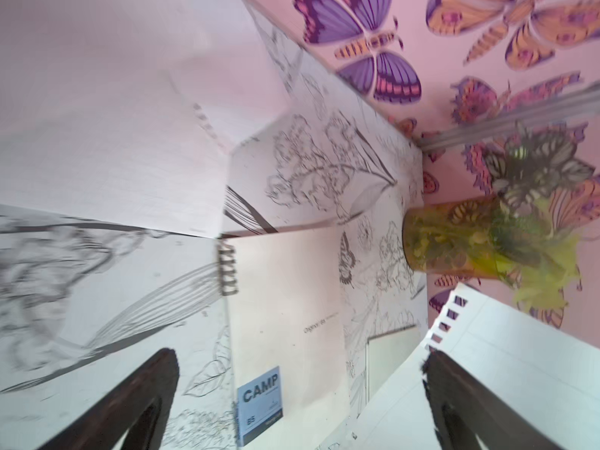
Input: What's the z-distance of the spot at (285, 45) from the camera?
[a] 7.7 centimetres [b] 34.7 centimetres [c] 3.6 centimetres [d] 16.3 centimetres
Output: [b] 34.7 centimetres
Input: Say the depth of the spot at (433, 153).
[a] 25.5 centimetres [b] 115.0 centimetres [c] 42.2 centimetres [d] 69.6 centimetres
Output: [d] 69.6 centimetres
Input: Which is the more distant of the spot at (348, 340) and the spot at (257, 321)?
[a] the spot at (257, 321) [b] the spot at (348, 340)
Output: [b] the spot at (348, 340)
Input: Of the spot at (142, 14) and the spot at (498, 106), which sits deeper in the scene?
[a] the spot at (498, 106) [b] the spot at (142, 14)
Output: [a] the spot at (498, 106)
